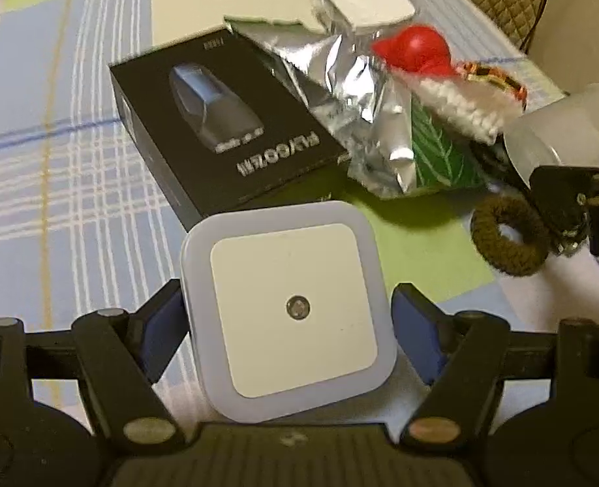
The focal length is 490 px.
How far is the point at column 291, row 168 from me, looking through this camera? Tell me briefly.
Approximately 8.6 in.
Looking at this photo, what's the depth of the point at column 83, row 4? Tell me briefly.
It's about 13.8 in away.
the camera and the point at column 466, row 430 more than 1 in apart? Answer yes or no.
yes
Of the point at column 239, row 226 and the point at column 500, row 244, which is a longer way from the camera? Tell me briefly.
I think the point at column 500, row 244.
